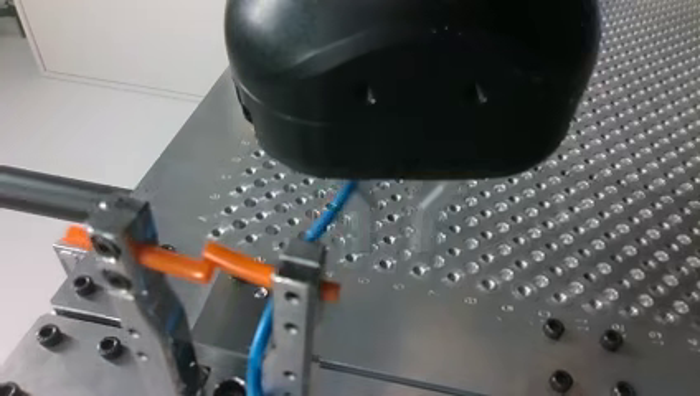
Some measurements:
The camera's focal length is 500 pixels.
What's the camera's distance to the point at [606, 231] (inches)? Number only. 13.0
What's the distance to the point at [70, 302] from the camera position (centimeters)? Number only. 25.3
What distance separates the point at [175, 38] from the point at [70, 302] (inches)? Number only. 54.7
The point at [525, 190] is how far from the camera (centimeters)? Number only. 35.5
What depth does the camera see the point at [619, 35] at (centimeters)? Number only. 56.7
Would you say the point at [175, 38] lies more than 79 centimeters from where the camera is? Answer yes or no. yes
